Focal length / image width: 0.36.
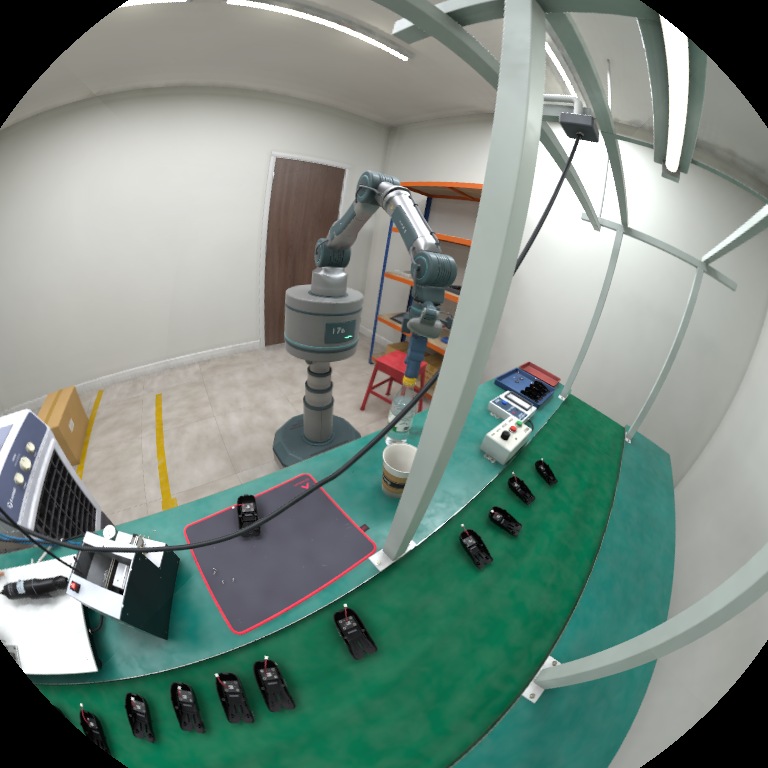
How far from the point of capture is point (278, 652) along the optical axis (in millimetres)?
280

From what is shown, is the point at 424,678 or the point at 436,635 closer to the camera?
the point at 424,678

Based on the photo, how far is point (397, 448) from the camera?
620mm

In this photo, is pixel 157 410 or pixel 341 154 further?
pixel 341 154

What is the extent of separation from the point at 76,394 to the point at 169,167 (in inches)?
76.50

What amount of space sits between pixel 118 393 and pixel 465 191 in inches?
135.08

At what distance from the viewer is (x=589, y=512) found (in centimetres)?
61.2

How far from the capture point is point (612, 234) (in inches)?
48.44

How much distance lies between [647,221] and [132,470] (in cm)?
365.1

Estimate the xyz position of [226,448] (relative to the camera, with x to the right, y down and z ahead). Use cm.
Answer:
(-100.4, 41.1, 154.6)

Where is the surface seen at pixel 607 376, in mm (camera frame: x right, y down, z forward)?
(1587, -53, 1530)

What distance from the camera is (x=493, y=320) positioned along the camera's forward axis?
239 mm

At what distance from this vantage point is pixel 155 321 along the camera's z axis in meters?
1.888

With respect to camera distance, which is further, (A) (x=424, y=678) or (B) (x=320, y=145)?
(B) (x=320, y=145)

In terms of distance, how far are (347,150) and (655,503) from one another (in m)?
3.596

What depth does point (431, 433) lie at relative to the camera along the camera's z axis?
312 millimetres

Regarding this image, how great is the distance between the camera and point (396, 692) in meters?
0.246

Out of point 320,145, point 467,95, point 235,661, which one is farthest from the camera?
point 320,145

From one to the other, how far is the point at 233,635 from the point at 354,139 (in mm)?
3566

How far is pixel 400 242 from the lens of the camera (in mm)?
2713

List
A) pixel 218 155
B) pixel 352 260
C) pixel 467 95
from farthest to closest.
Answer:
1. pixel 352 260
2. pixel 218 155
3. pixel 467 95

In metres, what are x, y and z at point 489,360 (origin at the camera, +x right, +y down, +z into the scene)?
(0.917, -0.204, 2.294)

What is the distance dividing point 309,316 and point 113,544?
3.134 ft
